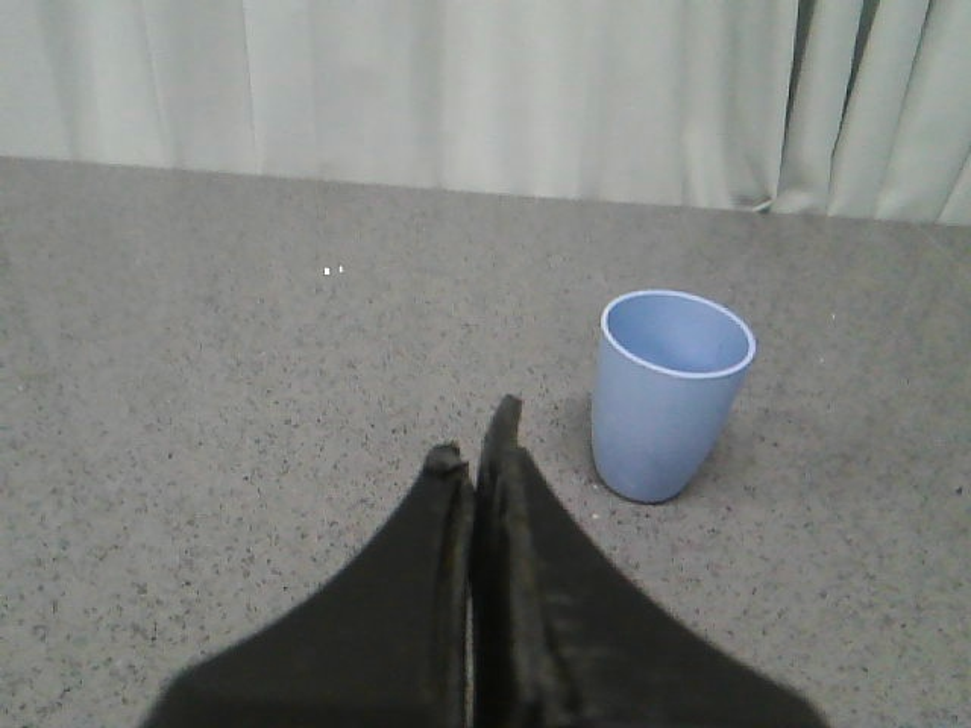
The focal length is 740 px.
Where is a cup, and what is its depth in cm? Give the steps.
Position in the image: (675, 355)
Edges: (609, 486), (696, 296)
Span in pixels = sqrt((696 - 609)**2 + (486 - 296)**2) = 209 px
Physical span ~ 11.9 cm
Depth = focal length * physical span / span in pixels = 740 * 11.9 / 209 = 42.1 cm
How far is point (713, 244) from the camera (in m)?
0.71
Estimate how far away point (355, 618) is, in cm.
7.0
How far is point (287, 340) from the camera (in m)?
0.54
